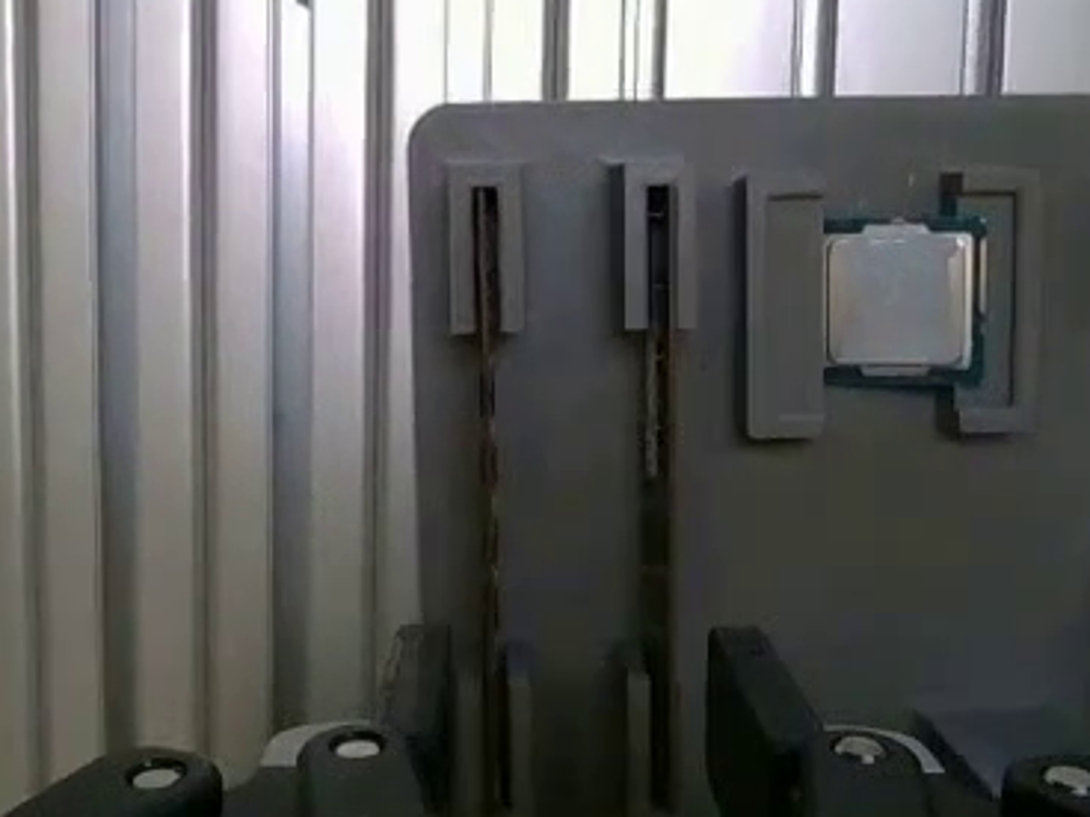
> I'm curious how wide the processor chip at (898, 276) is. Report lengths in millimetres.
About 32 millimetres.
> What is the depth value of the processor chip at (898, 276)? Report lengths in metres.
About 0.255 metres.
